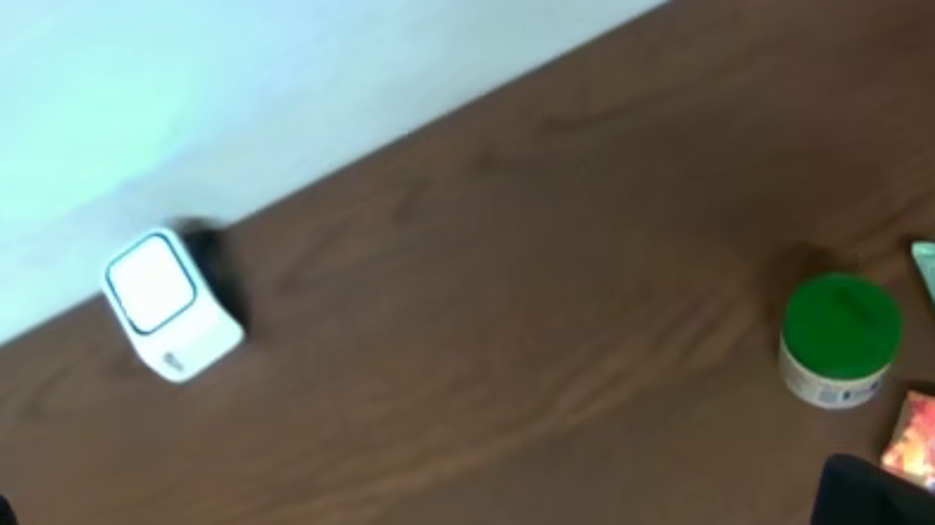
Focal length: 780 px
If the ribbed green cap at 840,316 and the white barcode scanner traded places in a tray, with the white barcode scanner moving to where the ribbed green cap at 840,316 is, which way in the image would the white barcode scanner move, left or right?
Right.
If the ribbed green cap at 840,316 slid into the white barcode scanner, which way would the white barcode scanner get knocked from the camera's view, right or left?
Left.
